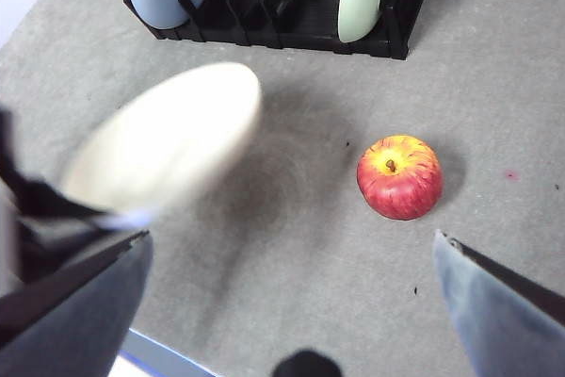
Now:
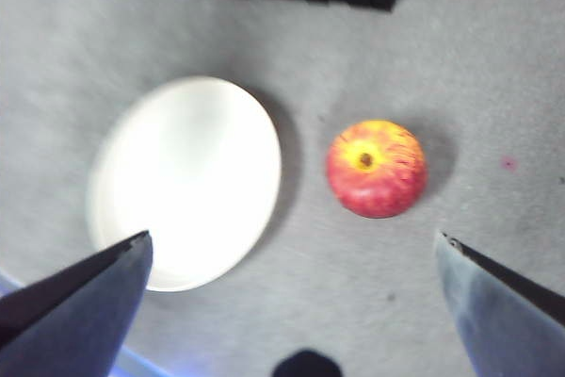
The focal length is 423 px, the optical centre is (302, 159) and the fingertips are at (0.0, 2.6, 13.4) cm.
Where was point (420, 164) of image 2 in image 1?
[437, 169]
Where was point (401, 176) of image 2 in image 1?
[422, 176]
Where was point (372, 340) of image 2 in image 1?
[400, 328]
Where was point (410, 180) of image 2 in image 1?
[429, 180]
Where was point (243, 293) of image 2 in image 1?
[281, 292]
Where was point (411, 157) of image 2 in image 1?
[429, 162]
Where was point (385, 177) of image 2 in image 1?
[408, 177]
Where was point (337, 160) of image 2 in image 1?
[367, 166]
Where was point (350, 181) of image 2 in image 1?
[379, 182]
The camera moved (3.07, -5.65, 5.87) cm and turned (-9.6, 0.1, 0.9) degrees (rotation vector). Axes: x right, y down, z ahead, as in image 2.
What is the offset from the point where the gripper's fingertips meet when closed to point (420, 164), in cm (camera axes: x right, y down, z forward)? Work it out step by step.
Match in image 1: (437, 169)
Lens distortion: small
Without the rotation = (437, 169) rotated by (9.6, -0.1, -0.9) degrees = (437, 96)
Parallax in y = 96 - 164 = -68 px
Pixels from centre = 96 - 159 = -63 px
Depth = (focal length * move down - pixels from centre * move ahead) / parallax = (423 * (-5.65) - (-63) * 5.87) / (-68) = (-2389.95 - (-369.81)) / (-68) = -2020.14 / (-68) = 29.7 cm
Right of the camera = (x - centre x) * depth / focal length = (420 - 302) * 29.7 / 423 = 8.3 cm
Down from the camera = (y - centre y) * depth / focal length = (164 - 159) * 29.7 / 423 = 0.4 cm
Offset = (right, down, depth) - fingertips = (8.3, 0.4, 29.7) - (0.0, 2.6, 13.4) = (8.3, -2.2, 16.3) cm
Would the fingertips close on that exact spot? no
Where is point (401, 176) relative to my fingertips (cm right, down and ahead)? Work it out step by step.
Match in image 1: (422, 176)
Lens distortion: small
Without the rotation = (422, 176) rotated by (9.6, -0.1, -0.9) degrees = (422, 103)
Parallax in y = 103 - 176 = -73 px
Pixels from centre = 103 - 159 = -56 px
Depth = (focal length * move down - pixels from centre * move ahead) / parallax = (423 * (-5.65) - (-56) * 5.87) / (-73) = (-2389.95 - (-328.72)) / (-73) = -2061.23 / (-73) = 28.2 cm
Right of the camera = (x - centre x) * depth / focal length = (401 - 302) * 28.2 / 423 = 6.6 cm
Down from the camera = (y - centre y) * depth / focal length = (176 - 159) * 28.2 / 423 = 1.1 cm
Offset = (right, down, depth) - fingertips = (6.6, 1.1, 28.2) - (0.0, 2.6, 13.4) = (6.6, -1.5, 14.8) cm
Would the fingertips close on that exact spot? no
